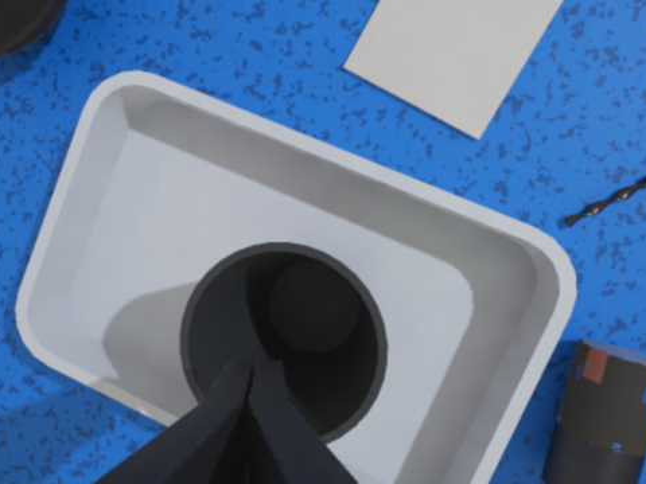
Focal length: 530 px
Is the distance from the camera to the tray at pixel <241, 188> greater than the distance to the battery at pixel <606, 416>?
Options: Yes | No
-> Yes
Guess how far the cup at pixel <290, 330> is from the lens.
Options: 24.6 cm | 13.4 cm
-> 24.6 cm
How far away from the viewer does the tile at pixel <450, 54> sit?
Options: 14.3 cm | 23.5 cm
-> 23.5 cm
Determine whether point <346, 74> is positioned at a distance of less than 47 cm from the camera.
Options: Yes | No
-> Yes
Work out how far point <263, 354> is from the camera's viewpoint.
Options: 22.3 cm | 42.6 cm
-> 22.3 cm
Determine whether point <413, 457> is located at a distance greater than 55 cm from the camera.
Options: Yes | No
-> No
